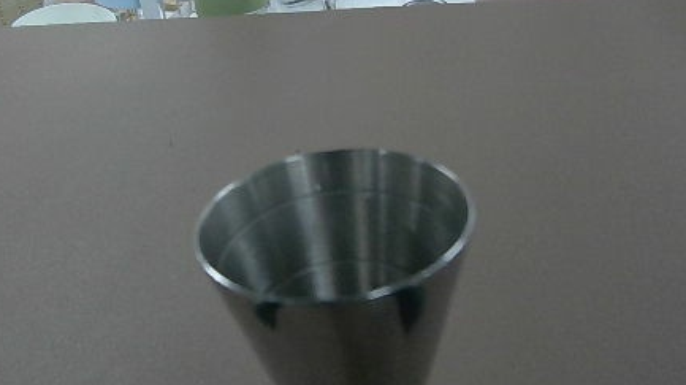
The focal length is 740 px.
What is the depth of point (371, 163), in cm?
14.5
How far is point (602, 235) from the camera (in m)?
0.296
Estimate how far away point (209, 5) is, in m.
0.689
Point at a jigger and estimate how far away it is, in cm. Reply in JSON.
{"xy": [330, 252], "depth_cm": 15.0}
